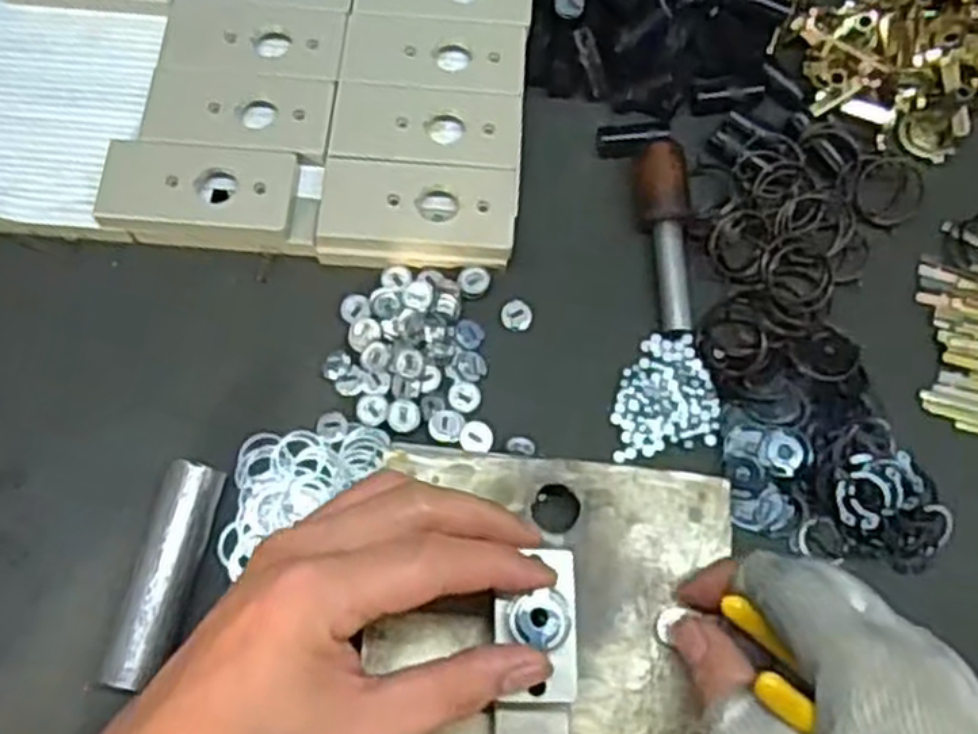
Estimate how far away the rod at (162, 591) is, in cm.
41.3
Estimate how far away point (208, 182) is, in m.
0.462
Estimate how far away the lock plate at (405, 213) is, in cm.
46.5
